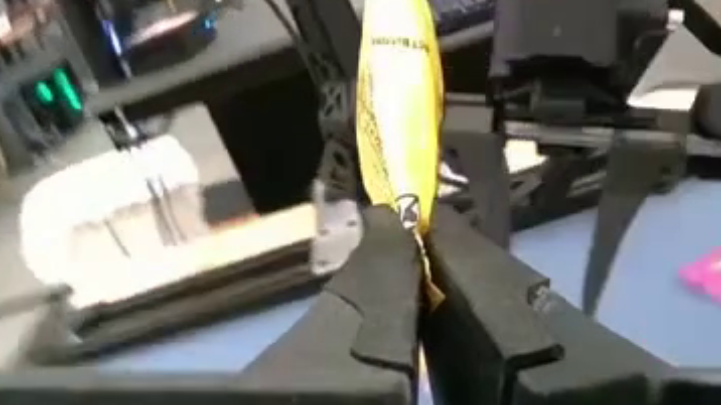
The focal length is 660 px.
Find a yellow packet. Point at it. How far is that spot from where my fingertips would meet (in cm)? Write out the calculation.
Where the fingertips would meet: pixel (421, 245), depth ≈ 11.0 cm
Yellow packet: pixel (399, 65), depth ≈ 10.9 cm
Ahead = object depth − fingertip depth = 10.9 − 11.0 = -0.1 cm
Right of the fingertips ≈ -0.4 cm
Down from the fingertips ≈ -3.0 cm
Straight-line distance = √(ahead² + right² + down²) = √((-0.1)² + (-0.4)² + (-3.0)²) = 3.0 cm
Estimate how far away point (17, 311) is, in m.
2.655
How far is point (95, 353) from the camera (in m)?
0.614
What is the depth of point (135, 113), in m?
0.976
